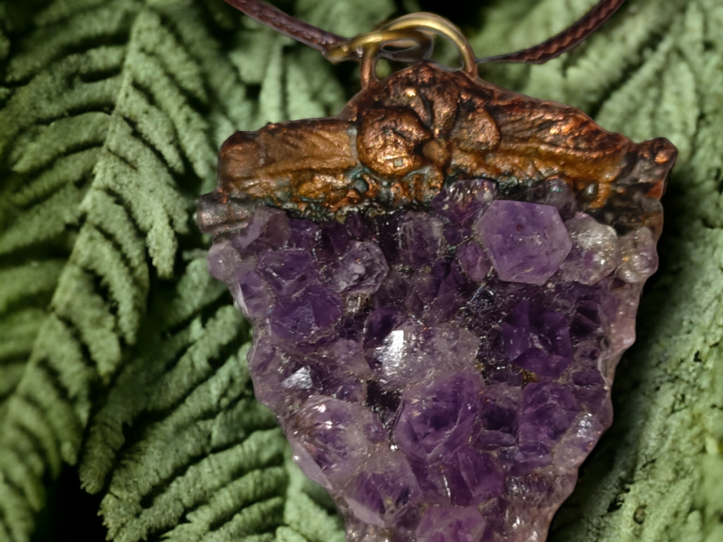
Taking the textured copper edge near <433, 155> and the brass bail ring near <403, 41> at their real sizes, the bigger is the textured copper edge.
Along the camera's viewing axis, the brass bail ring near <403, 41> is 4.6in out.
Measured from the camera, the amethyst cluster pendant near <439, 325> is 4.2in away.
